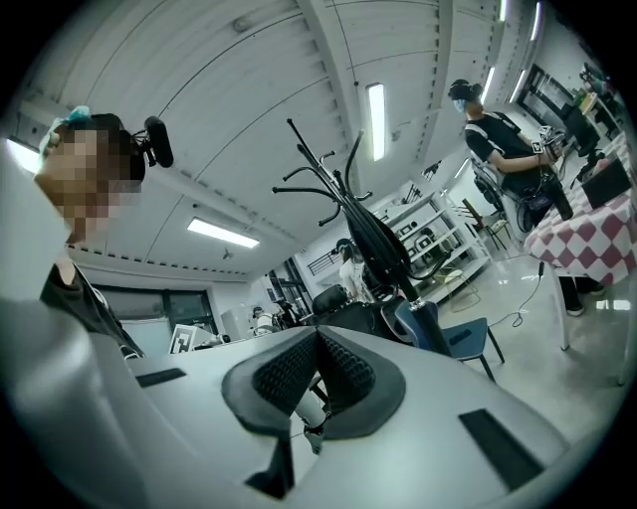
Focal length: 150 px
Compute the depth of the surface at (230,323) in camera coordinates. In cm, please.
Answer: 256.0 cm
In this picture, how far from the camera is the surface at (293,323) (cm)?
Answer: 410.5 cm
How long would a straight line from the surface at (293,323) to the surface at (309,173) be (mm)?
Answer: 3867 mm
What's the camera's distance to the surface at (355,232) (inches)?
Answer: 18.4 in
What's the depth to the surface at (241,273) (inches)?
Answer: 154.1 in
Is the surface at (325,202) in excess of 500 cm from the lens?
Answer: no
